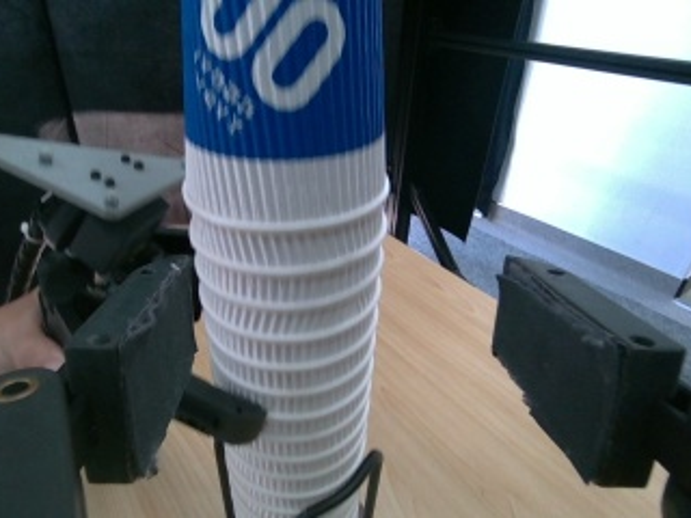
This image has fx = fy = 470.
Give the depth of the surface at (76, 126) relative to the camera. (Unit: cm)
113.3
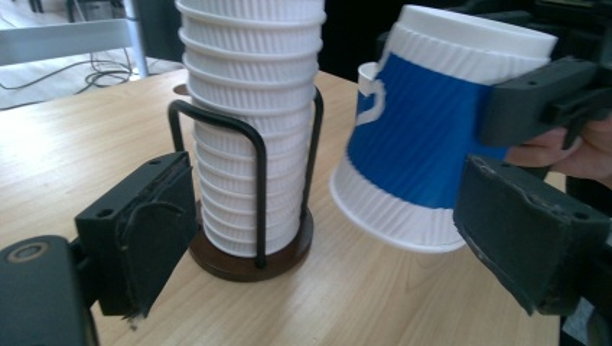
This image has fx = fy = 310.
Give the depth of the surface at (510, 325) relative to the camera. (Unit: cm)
22.7
